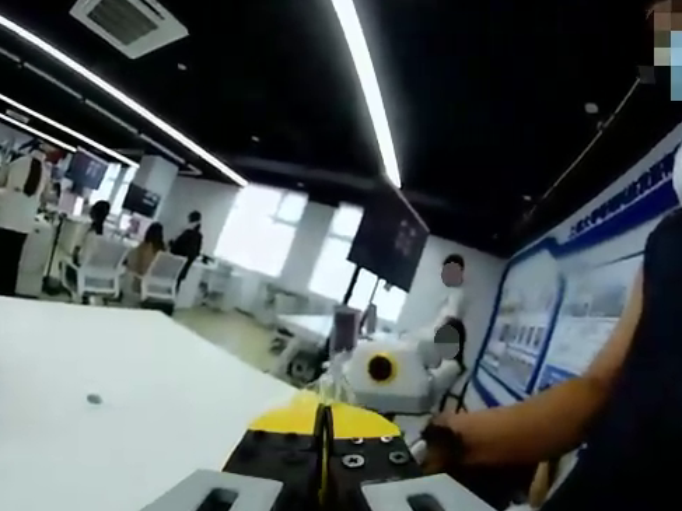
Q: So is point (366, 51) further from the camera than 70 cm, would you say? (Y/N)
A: Y
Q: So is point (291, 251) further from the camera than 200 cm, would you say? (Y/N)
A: Y
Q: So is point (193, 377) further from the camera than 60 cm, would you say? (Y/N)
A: Y
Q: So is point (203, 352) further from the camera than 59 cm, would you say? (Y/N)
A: Y
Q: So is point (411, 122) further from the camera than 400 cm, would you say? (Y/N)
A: N
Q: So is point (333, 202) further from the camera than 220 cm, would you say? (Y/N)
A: Y
